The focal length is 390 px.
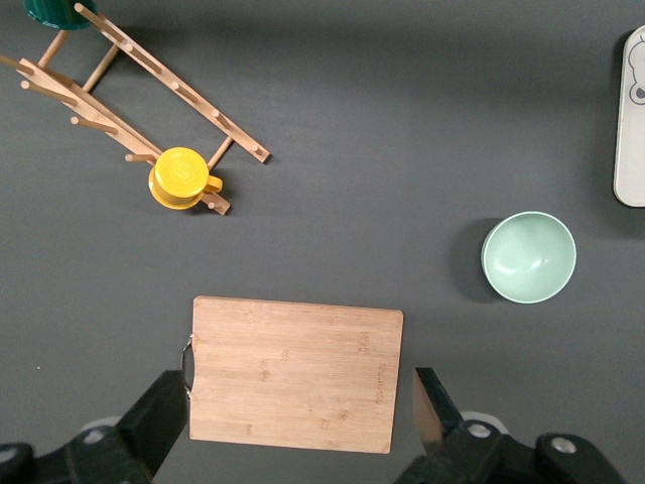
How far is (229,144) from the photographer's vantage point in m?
0.59

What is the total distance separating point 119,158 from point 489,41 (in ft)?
1.94

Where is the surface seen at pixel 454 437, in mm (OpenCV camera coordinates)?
(34, 51, 103)

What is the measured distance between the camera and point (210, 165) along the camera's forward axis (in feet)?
1.95

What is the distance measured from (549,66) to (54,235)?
0.81 m

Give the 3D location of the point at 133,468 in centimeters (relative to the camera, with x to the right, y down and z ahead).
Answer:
(-4.2, 4.9, 8.5)

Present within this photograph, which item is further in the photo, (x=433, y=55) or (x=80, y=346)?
(x=80, y=346)

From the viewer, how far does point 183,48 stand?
58.3cm

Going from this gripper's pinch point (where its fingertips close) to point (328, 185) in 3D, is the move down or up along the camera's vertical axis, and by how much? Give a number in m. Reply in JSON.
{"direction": "up", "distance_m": 0.157}

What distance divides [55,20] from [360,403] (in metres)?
0.67

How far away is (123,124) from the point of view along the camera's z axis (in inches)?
22.88

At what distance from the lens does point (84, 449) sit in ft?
0.33

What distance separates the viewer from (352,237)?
24.08 inches

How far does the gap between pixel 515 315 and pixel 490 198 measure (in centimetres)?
19.2

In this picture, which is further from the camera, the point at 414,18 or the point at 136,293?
the point at 136,293

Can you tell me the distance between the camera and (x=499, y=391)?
63.6 centimetres

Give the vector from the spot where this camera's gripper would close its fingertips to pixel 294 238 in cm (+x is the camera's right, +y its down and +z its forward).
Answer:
(-3.8, -7.4, 44.8)

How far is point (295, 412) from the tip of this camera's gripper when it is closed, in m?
0.51

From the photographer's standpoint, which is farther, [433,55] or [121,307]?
[121,307]

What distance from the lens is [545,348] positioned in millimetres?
628

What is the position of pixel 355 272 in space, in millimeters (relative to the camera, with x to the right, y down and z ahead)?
(47, 42, 617)

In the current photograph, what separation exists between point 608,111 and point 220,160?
0.60 metres

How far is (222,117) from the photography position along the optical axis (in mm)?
506

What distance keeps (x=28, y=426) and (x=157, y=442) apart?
2.364 ft

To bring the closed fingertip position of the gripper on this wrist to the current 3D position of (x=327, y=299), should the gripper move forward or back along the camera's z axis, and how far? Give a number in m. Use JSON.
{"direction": "forward", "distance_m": 0.457}
